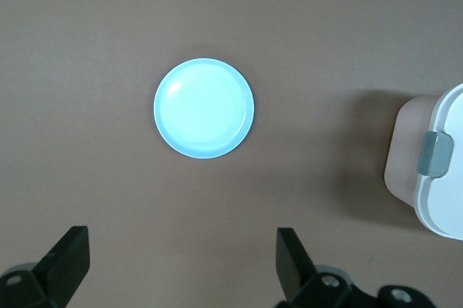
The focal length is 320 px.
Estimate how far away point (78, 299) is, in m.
0.640
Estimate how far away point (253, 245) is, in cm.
63.0
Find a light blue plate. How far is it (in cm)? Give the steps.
Pixel: (205, 108)
Edges: (154, 108), (254, 108)
Span in pixels = 254 - 154 = 100 px
True span: about 18.7 cm
Depth = focal length * true span / span in pixels = 320 * 18.7 / 100 = 59.8 cm
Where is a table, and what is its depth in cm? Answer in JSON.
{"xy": [184, 253], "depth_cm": 63.1}
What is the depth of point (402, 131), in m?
0.562
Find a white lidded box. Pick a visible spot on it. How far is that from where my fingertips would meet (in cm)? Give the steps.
Where the fingertips would meet: at (182, 245), depth: about 16.4 cm
White lidded box: at (443, 172), depth: about 45.6 cm
Forward = object depth - fingertip depth = 45.6 - 16.4 = 29.2 cm
Right of the fingertips: about 35.9 cm
Down from the fingertips: about 0.6 cm
Total distance = sqrt(forward^2 + right^2 + down^2) = sqrt(29.2^2 + 35.9^2 + 0.6^2) = 46.3 cm
